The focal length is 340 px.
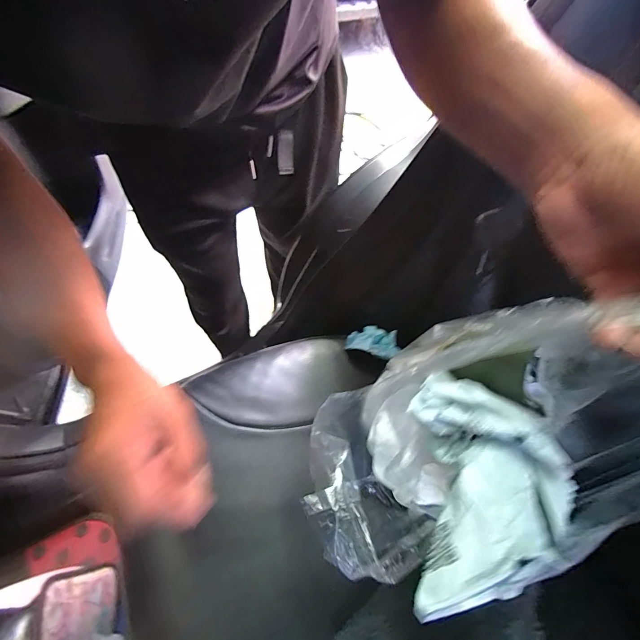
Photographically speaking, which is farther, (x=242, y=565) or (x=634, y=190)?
(x=242, y=565)

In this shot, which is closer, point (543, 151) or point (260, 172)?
point (543, 151)

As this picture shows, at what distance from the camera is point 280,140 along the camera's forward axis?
53.4 centimetres

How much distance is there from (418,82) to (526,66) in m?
0.115

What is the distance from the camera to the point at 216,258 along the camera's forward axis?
2.157 ft

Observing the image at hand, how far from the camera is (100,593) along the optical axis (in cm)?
50.9

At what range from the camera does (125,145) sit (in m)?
0.506

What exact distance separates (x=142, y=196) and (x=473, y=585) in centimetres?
62.6

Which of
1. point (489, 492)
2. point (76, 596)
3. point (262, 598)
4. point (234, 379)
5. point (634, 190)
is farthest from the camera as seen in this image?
point (76, 596)

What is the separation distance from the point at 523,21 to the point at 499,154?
94mm

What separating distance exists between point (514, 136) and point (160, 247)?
576 millimetres

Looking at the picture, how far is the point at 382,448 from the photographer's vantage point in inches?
10.86

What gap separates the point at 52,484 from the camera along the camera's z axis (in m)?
0.597

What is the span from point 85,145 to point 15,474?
1.988 ft

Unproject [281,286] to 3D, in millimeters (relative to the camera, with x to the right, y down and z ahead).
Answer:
(-83, -72, 727)

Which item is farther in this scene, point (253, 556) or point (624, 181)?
point (253, 556)

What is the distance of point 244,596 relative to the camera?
12.62 inches

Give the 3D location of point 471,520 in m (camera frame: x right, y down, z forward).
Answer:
(0.090, 0.118, 0.198)

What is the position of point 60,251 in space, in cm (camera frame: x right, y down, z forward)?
(-24.6, -6.5, 31.7)

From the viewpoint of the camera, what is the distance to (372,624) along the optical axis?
0.975 feet

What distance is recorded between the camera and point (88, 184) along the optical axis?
26.48 inches

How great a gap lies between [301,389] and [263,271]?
633mm

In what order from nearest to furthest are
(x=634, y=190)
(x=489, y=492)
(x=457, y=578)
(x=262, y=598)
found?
(x=634, y=190) < (x=457, y=578) < (x=489, y=492) < (x=262, y=598)
